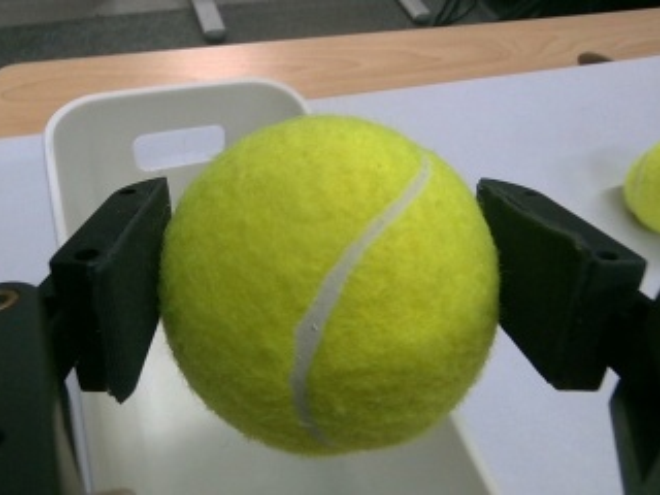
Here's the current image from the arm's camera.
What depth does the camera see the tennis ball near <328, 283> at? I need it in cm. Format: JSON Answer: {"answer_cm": 7.4}
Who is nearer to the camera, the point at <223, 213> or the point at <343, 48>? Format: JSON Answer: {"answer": "point at <223, 213>"}
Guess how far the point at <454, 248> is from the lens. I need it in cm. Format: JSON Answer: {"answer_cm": 8.2}
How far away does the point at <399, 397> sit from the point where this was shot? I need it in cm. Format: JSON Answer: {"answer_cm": 7.8}
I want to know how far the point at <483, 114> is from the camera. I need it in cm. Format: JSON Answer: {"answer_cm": 35.9}
